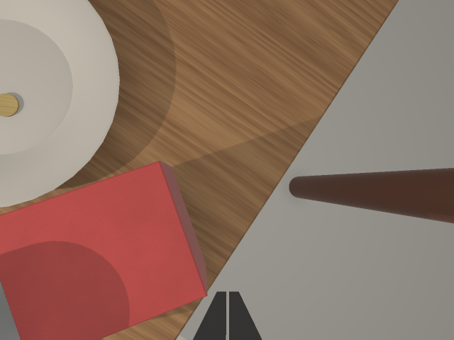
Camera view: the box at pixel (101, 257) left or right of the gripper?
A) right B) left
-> B) left
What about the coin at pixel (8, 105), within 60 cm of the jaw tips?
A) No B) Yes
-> B) Yes
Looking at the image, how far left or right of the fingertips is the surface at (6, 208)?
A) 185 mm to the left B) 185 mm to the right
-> A) 185 mm to the left
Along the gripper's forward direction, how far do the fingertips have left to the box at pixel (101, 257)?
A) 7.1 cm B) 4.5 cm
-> A) 7.1 cm
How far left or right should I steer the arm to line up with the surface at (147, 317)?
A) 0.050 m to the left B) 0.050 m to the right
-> A) 0.050 m to the left
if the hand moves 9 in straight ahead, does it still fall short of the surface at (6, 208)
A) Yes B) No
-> B) No
